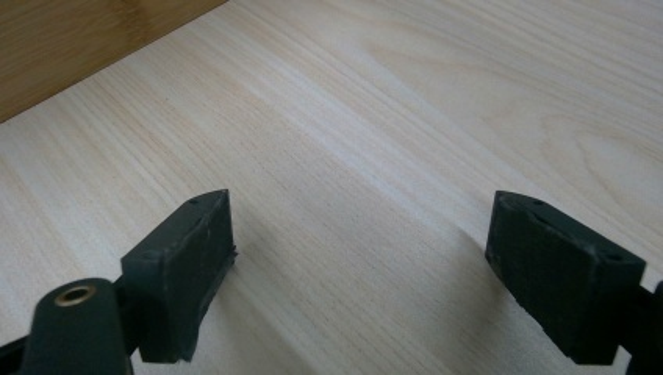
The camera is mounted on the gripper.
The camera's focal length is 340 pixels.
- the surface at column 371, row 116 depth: 13 centimetres
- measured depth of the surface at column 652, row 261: 10 centimetres
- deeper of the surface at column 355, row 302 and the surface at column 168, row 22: the surface at column 168, row 22
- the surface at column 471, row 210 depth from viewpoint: 11 centimetres
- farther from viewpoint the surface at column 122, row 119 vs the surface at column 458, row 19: the surface at column 458, row 19
